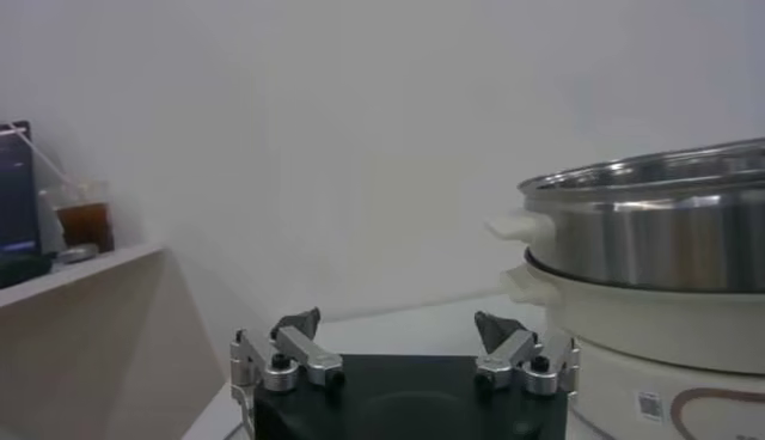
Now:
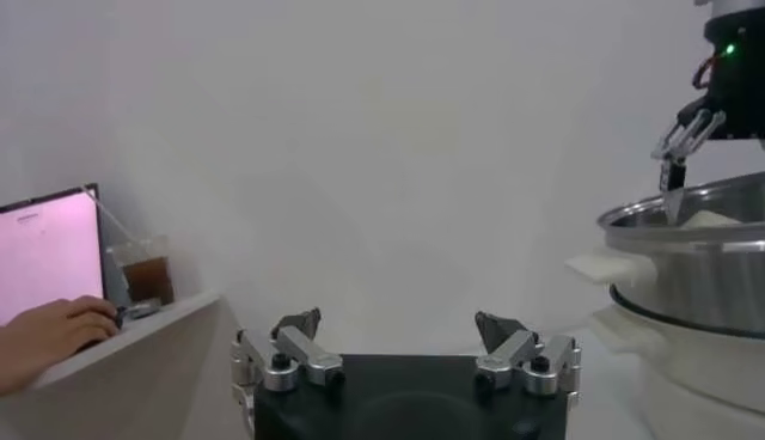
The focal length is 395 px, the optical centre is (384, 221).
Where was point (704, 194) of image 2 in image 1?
[616, 168]
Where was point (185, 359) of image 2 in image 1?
[127, 308]
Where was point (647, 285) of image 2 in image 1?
[546, 241]
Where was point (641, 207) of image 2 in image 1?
[561, 177]
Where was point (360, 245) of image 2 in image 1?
[307, 202]
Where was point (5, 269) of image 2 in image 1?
out of view
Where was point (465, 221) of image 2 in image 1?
[411, 184]
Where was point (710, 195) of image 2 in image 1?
[620, 168]
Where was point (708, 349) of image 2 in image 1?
[588, 299]
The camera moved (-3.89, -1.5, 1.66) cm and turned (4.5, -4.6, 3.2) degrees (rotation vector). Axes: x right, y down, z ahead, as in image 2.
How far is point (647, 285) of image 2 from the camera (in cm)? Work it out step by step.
In image 1: (546, 241)
Lens distortion: small
With the camera's turn undone = (546, 241) rotated by (-4.5, 4.6, -3.2) degrees = (587, 263)
Parallax in x = 587 - 647 = -60 px
Pixels from centre = 587 - 384 = 203 px
Depth = (focal length * move right - pixels from centre * move ahead) / parallax = (395 * (-3.89) - 203 * 1.66) / (-60) = (-1536.55 - 336.98) / (-60) = -1873.53 / (-60) = 31.2 cm
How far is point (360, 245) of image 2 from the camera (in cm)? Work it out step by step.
In image 1: (307, 202)
Lens distortion: small
With the camera's turn undone = (307, 202) rotated by (-4.5, 4.6, -3.2) degrees = (339, 236)
Parallax in x = 339 - 360 = -21 px
Pixels from centre = 339 - 384 = -45 px
Depth = (focal length * move right - pixels from centre * move ahead) / parallax = (395 * (-3.89) - (-45) * 1.66) / (-21) = (-1536.55 - (-74.7)) / (-21) = -1461.85 / (-21) = 69.6 cm
